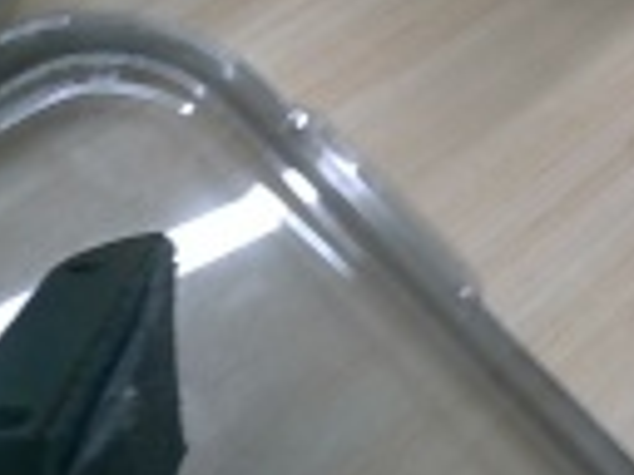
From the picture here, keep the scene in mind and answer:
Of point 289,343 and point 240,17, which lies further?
point 240,17

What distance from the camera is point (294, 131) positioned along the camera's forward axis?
17.5 cm

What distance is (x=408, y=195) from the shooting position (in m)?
0.179

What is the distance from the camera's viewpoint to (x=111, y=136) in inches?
6.50

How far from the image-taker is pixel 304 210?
16.8 centimetres

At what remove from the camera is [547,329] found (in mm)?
173

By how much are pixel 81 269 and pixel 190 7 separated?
0.324 feet

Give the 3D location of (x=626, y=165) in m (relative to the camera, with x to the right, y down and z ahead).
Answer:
(0.057, -0.013, 0.195)

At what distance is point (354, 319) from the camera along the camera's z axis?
16.1 cm

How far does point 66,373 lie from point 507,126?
0.424ft

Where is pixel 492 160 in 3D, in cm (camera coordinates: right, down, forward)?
(3.1, -1.3, 18.6)

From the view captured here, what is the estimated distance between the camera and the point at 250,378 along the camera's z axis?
0.500 ft

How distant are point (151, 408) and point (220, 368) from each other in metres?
0.062

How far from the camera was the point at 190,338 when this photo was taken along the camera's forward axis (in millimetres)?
153

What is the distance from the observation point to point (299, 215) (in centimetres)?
16.7

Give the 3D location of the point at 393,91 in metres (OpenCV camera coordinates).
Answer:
(0.014, -0.026, 0.188)

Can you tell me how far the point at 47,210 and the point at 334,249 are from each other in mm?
43

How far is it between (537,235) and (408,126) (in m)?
0.029

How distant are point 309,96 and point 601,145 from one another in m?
0.056
